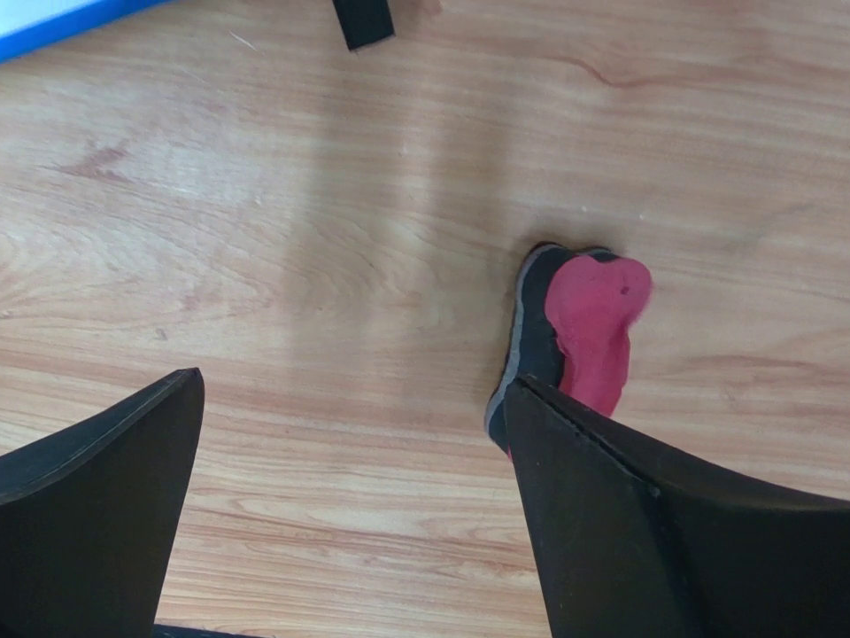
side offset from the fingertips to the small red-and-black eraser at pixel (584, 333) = 7.4cm right.
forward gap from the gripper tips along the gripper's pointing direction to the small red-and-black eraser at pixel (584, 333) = 2.8cm.
